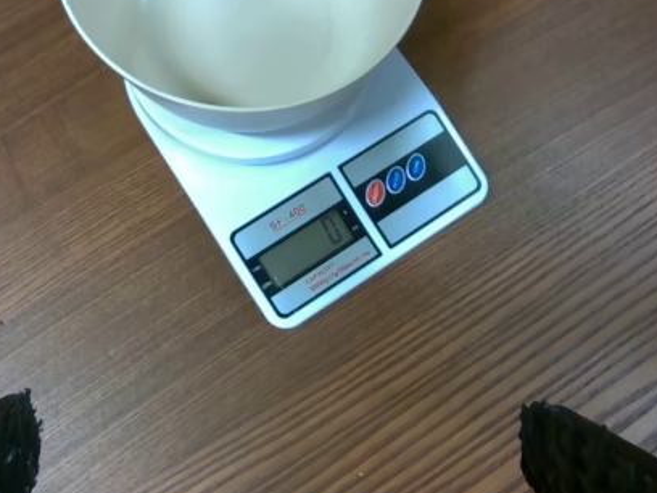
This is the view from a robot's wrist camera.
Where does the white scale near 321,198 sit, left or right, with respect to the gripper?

Right

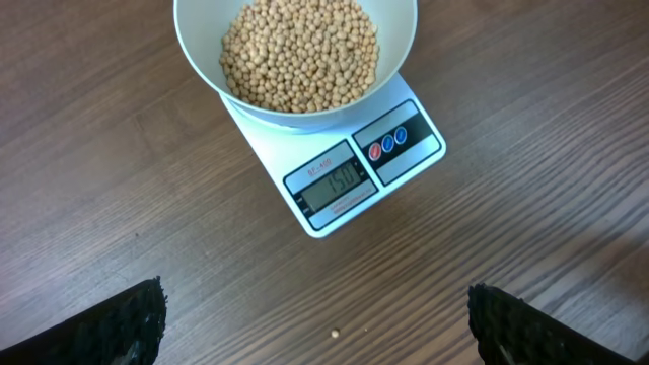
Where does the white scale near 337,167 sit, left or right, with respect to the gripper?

Right

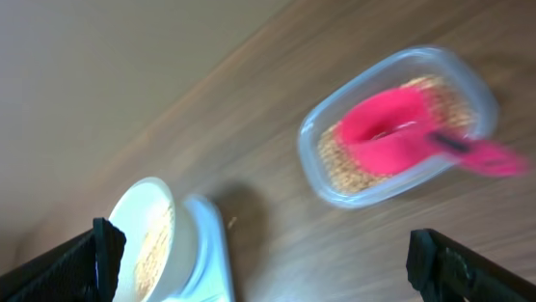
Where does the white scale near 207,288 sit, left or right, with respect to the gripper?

Left

